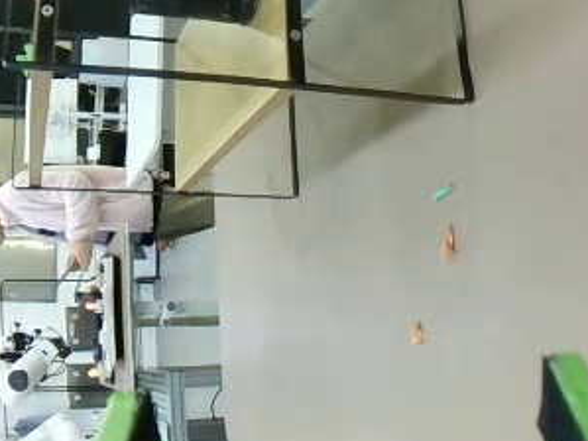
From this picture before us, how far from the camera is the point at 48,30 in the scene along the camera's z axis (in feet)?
1.445

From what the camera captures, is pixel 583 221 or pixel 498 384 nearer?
pixel 583 221

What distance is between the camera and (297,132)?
0.917 meters

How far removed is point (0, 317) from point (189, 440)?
3.853m

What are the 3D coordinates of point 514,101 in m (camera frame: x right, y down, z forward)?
(0.165, -0.088, 0.509)

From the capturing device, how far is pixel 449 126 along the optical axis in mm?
594

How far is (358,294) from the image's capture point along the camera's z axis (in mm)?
754

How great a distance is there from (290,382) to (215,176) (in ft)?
1.603

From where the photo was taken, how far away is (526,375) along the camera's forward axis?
0.495m

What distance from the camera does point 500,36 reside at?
1.707 feet

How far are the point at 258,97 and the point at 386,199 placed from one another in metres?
0.197

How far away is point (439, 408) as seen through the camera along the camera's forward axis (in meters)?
0.605

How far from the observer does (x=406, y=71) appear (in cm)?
65.9

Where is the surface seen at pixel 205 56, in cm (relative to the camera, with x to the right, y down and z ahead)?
(-9.4, -17.1, 72.4)

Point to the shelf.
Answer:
(229, 77)

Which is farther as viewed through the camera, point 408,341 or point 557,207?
point 408,341

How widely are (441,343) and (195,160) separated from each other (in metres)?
0.334

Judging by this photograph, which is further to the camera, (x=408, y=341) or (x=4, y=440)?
(x=4, y=440)
